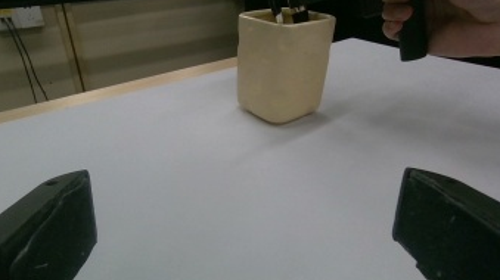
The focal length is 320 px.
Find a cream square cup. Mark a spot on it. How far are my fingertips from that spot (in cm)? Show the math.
Where the fingertips would meet: pixel (240, 182), depth ≈ 11.4 cm
Cream square cup: pixel (283, 65), depth ≈ 31.9 cm
Forward = object depth - fingertip depth = 31.9 - 11.4 = 20.5 cm
Right of the fingertips ≈ 6.1 cm
Down from the fingertips ≈ -10.3 cm
Total distance = √(forward² + right² + down²) = √(20.5² + 6.1² + (-10.3)²) = 23.7 cm
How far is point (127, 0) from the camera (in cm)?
144.3
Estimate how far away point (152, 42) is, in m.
1.602
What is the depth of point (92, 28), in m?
1.401
